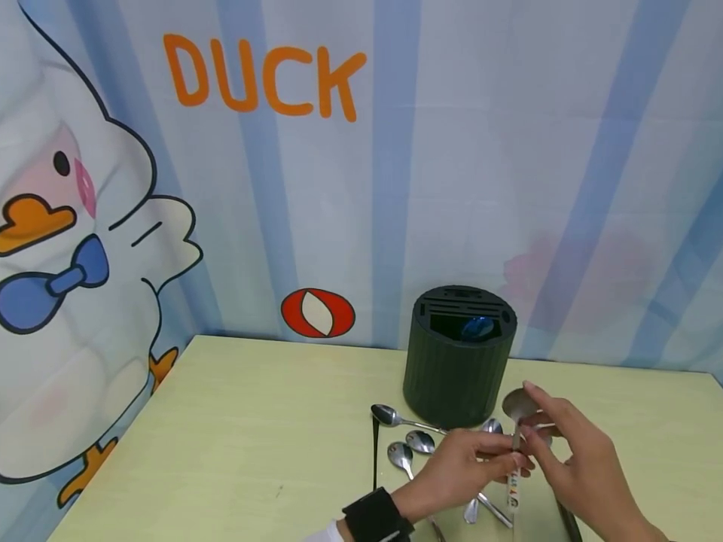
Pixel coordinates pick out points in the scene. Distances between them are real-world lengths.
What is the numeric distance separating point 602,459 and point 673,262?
0.411m

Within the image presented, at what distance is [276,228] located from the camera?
0.633 metres

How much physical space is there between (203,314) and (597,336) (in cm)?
75.0

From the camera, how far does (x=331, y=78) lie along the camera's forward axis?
0.483 metres

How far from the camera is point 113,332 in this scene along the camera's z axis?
0.556 metres

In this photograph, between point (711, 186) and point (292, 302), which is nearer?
point (711, 186)

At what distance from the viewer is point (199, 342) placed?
77.7 cm

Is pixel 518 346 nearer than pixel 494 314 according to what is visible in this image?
No

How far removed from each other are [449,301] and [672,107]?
0.386 m

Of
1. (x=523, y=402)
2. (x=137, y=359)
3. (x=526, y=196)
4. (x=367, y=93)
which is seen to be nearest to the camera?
(x=523, y=402)

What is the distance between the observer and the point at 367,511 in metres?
0.403

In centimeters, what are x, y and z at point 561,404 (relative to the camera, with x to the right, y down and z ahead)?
(19.9, 14.7, 38.2)

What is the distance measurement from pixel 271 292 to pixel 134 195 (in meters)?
0.278

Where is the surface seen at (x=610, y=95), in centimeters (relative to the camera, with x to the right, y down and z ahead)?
(30.1, -23.5, 46.4)

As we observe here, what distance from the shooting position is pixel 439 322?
607mm

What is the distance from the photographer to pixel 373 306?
70.8cm

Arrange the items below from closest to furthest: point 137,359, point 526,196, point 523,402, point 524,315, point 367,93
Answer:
1. point 523,402
2. point 367,93
3. point 526,196
4. point 137,359
5. point 524,315

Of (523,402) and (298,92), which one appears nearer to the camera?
(523,402)

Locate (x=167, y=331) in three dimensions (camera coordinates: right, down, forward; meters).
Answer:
(-0.356, 0.123, 0.723)

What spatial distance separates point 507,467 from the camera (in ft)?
1.375

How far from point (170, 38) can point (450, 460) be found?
65.0 cm

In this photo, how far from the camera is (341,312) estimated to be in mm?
729

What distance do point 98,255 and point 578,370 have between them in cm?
80.6
